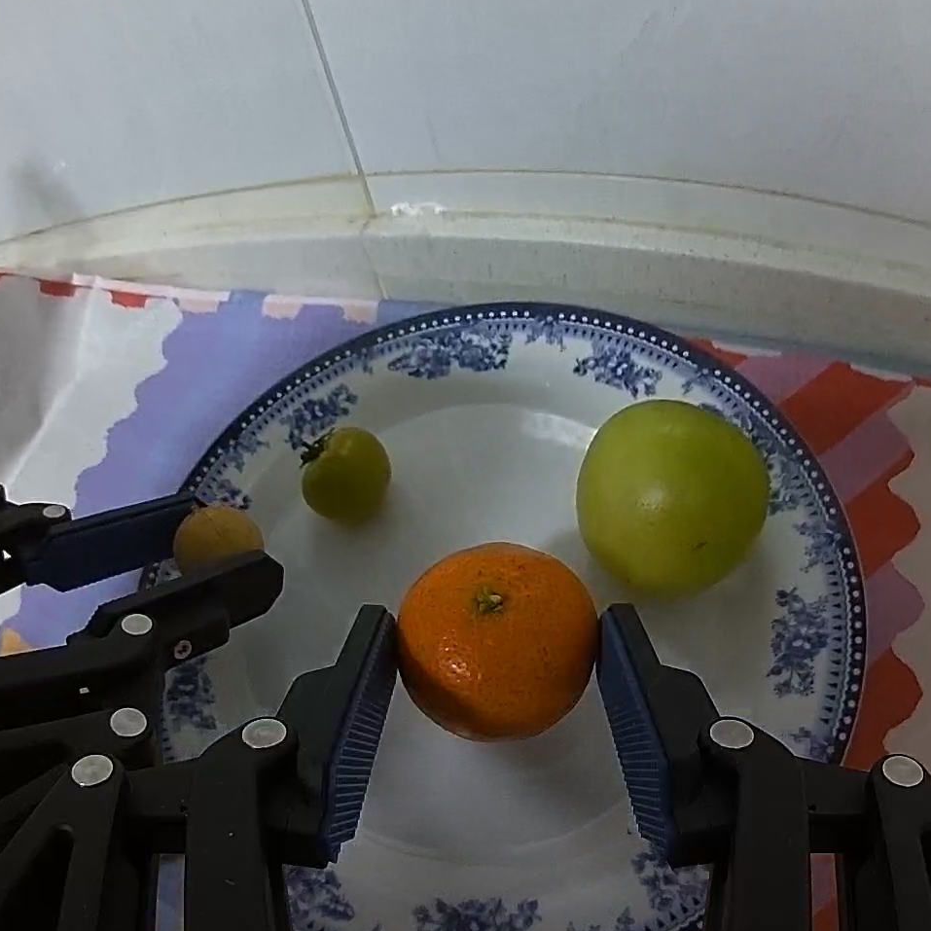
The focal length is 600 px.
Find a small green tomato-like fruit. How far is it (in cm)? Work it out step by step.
Position in the image: (347, 473)
Endpoints: (346, 426), (346, 525)
Size in the image = 525 − 426 = 99 px
True size ≈ 3.1 cm
Distance from the camera = focal length × true size ÷ size in the image = 600 × 3.1 ÷ 99 = 18.8 cm
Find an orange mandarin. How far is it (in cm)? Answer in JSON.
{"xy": [498, 641], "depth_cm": 10.2}
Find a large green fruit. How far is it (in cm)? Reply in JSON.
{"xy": [673, 497], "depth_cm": 13.0}
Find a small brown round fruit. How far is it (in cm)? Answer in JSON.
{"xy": [216, 534], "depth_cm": 15.0}
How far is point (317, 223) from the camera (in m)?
0.228
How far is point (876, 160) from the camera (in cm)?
14.1
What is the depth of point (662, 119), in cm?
15.9
